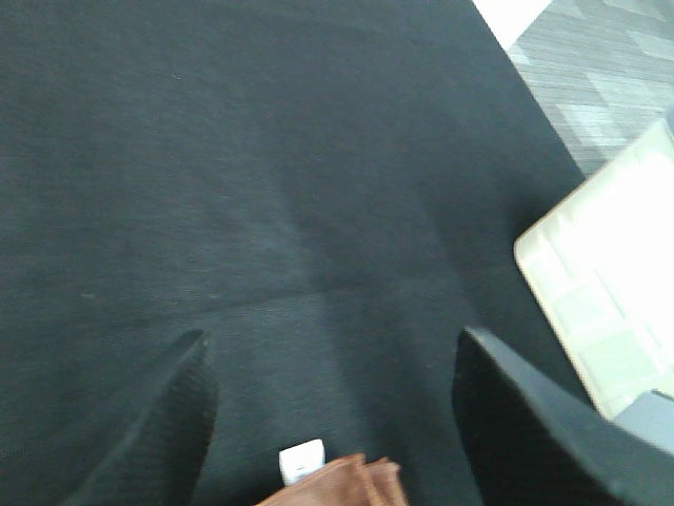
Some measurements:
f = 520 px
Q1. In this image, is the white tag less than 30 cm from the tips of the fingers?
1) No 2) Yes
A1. 2

